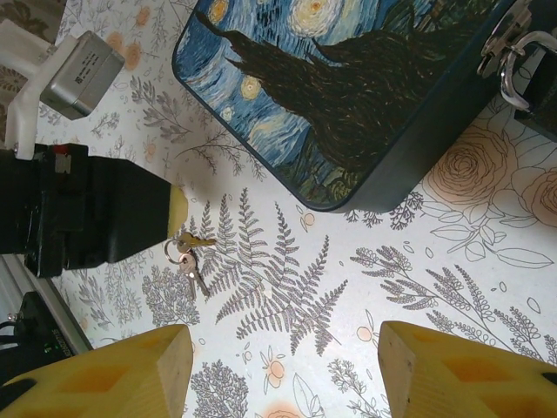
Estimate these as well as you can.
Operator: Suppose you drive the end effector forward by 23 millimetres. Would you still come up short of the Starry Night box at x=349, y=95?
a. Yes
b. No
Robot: a.
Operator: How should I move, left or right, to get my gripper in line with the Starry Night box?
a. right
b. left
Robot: a.
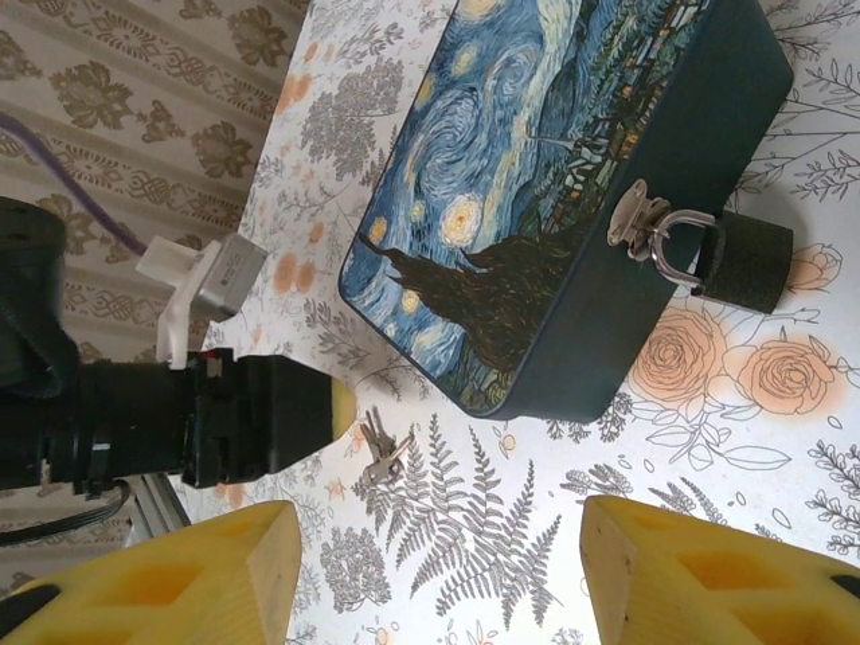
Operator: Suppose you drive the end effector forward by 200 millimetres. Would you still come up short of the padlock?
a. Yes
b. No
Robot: b.
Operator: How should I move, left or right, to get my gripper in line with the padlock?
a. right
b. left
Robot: a.
